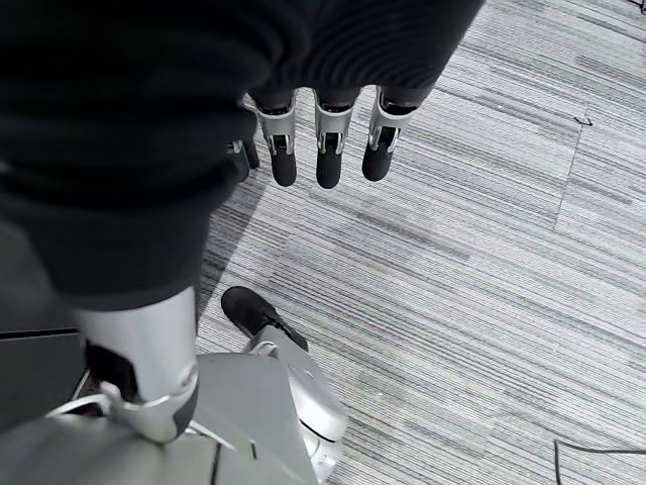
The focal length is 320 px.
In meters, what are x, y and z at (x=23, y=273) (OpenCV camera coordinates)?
(-0.194, 0.010, 0.218)

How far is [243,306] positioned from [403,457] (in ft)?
1.157

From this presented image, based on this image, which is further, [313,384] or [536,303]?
[536,303]

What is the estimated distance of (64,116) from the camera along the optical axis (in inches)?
1.76

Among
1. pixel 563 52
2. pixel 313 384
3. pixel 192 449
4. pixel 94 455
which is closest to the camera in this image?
pixel 94 455

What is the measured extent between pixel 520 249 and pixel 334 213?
0.336 m

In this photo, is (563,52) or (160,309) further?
(563,52)

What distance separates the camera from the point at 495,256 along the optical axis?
0.568 metres

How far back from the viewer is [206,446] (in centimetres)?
12.5

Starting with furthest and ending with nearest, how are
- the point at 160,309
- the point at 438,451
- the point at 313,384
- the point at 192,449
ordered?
the point at 438,451 → the point at 313,384 → the point at 192,449 → the point at 160,309

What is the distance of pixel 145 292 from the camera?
0.210 ft

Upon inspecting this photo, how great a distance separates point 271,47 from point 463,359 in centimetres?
58.4

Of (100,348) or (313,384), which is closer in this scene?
(100,348)

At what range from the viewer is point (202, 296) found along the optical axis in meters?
0.575

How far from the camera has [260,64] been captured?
64mm

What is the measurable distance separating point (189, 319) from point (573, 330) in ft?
2.224

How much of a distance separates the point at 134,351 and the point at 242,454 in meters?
0.093

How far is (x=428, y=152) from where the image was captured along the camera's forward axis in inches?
24.06

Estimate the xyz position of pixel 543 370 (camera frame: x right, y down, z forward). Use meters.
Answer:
(0.392, 0.187, 0.532)

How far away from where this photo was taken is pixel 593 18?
0.653 metres

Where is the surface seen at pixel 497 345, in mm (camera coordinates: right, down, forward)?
(319, 147, 541)

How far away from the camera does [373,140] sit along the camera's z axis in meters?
0.157

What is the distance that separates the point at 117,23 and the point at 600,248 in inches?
29.80
